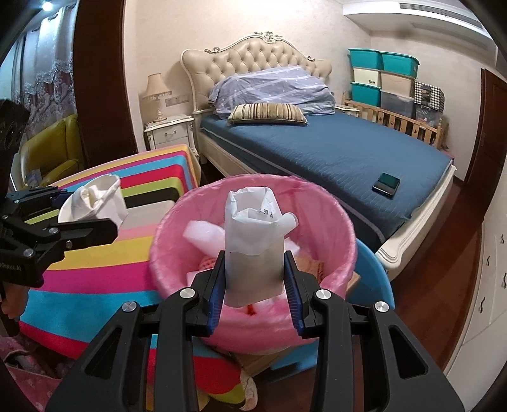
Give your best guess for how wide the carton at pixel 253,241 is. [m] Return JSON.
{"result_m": 0.029}

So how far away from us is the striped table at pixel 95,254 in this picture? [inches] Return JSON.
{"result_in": 8.0}

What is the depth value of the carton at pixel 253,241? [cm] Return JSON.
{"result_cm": 8.5}

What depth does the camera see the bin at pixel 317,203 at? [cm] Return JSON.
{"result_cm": 26.2}

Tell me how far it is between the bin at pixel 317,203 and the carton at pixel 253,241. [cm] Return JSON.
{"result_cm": 19.9}

